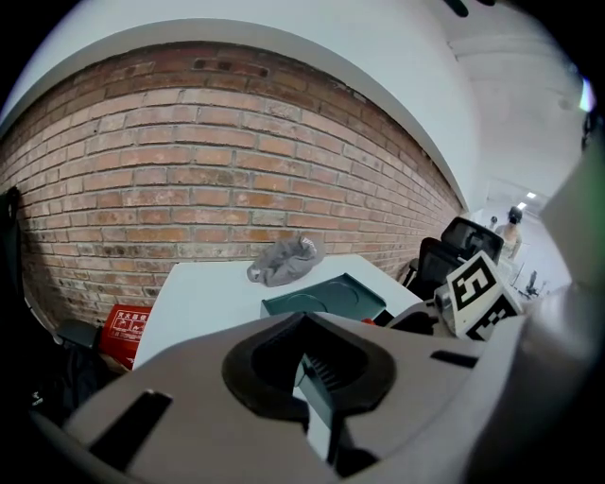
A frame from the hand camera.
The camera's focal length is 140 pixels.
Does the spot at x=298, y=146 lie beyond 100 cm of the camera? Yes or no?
no
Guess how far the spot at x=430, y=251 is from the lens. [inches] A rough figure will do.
~26 in
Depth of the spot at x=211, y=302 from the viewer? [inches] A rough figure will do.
~12 in
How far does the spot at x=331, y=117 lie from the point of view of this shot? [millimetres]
~404 mm
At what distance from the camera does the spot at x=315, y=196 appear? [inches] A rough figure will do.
~20 in
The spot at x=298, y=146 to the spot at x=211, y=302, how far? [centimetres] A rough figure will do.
~51 cm
